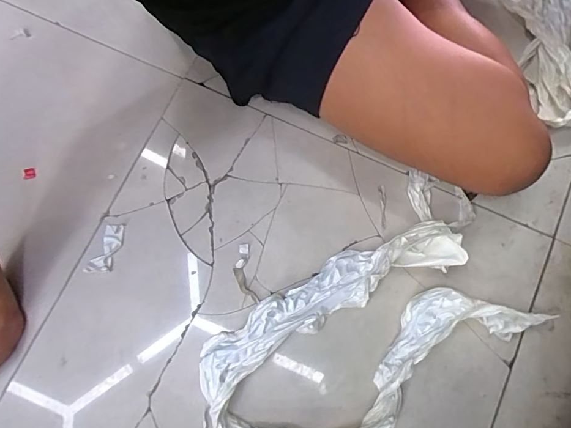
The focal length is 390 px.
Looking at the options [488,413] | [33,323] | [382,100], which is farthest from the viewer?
[33,323]

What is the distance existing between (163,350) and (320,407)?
224mm

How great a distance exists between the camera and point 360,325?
1.755 ft

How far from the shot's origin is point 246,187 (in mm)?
579

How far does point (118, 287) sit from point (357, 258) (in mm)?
340

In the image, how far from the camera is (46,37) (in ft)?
2.136

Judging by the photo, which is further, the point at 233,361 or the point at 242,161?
the point at 242,161

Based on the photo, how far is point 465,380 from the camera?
512mm

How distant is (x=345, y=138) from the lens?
587 millimetres

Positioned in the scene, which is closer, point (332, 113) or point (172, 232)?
point (332, 113)

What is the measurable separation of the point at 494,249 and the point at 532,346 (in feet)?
0.456

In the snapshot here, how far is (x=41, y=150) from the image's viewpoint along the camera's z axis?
0.592 metres

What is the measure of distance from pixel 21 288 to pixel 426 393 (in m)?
0.571

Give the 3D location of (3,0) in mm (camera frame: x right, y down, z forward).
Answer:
(-452, -343, 653)

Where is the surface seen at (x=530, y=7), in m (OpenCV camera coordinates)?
(0.403, -0.339, 0.620)

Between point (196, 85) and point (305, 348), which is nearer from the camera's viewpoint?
point (305, 348)

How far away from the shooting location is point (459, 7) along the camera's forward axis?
541 mm

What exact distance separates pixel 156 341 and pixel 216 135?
30.6 cm

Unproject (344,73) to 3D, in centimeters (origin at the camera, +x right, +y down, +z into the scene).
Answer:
(7.0, -16.8, 46.1)

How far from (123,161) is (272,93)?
0.243 metres

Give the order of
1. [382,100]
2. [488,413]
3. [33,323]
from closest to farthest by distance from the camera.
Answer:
[382,100], [488,413], [33,323]

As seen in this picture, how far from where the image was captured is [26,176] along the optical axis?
58.8 cm

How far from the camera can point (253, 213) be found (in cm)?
57.2
